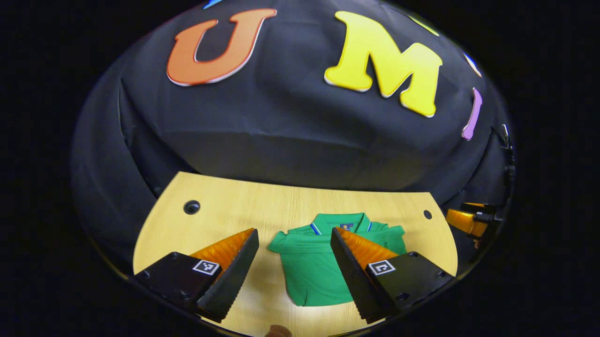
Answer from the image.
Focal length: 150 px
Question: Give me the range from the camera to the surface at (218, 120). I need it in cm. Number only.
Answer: 32.1

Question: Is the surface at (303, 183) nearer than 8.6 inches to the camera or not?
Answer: no

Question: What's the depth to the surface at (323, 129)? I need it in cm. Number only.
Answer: 34.4

